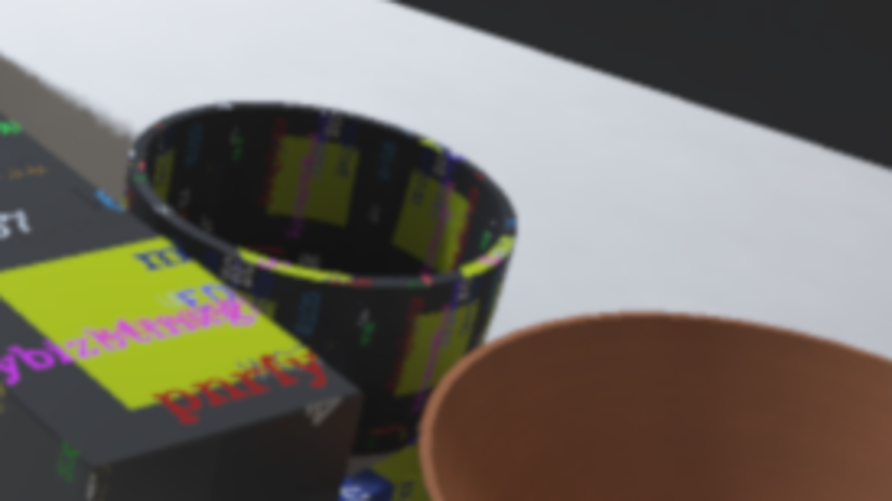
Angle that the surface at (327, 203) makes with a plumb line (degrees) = 4 deg
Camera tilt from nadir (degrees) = 64 deg
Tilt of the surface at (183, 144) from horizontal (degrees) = 89 deg
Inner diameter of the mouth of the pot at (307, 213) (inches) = 4.5 inches
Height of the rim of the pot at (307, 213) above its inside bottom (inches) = 2.4 inches
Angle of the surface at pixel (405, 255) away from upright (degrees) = 6 deg
